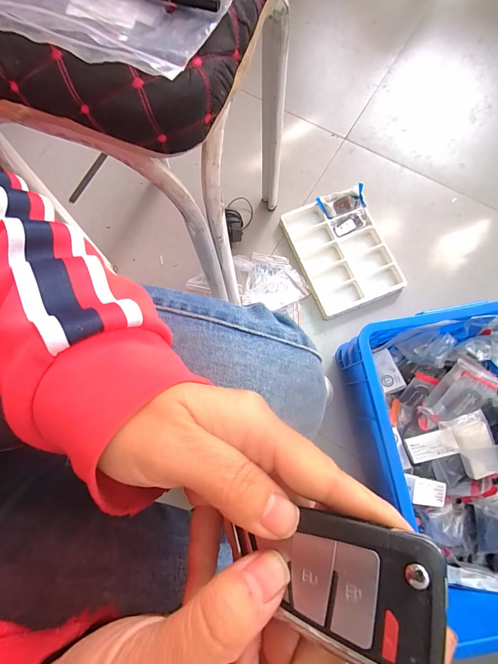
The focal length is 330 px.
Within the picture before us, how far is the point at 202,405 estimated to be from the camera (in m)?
0.118

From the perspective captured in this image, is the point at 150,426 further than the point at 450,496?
No

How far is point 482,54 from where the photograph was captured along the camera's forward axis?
78.4cm

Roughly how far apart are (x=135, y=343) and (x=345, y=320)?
1.844ft

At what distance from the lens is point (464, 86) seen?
2.510 feet

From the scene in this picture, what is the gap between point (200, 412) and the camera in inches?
4.59

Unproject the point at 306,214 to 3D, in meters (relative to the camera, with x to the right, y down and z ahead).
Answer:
(0.124, -0.252, 0.700)

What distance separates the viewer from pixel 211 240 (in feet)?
1.217

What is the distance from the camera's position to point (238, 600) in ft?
0.331

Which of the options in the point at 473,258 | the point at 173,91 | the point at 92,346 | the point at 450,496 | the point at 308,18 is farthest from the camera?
the point at 308,18

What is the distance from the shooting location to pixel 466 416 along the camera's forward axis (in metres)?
0.491

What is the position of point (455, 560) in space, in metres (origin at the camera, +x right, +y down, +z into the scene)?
(0.332, 0.366, 0.522)

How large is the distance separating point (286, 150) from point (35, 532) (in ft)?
2.628

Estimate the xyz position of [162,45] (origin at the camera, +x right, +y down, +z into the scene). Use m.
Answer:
(-0.055, -0.182, 0.206)

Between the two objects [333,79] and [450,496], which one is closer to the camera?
[450,496]

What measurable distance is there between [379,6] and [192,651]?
4.304 ft

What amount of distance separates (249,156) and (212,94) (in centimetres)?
56.9

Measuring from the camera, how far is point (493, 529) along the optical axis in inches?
19.18

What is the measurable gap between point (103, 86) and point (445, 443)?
57.0 centimetres

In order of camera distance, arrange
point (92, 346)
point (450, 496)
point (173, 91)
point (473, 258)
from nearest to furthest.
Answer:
point (92, 346), point (173, 91), point (450, 496), point (473, 258)

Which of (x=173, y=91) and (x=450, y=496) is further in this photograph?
(x=450, y=496)

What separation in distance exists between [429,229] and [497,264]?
149mm

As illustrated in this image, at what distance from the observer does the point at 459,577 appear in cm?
49.6
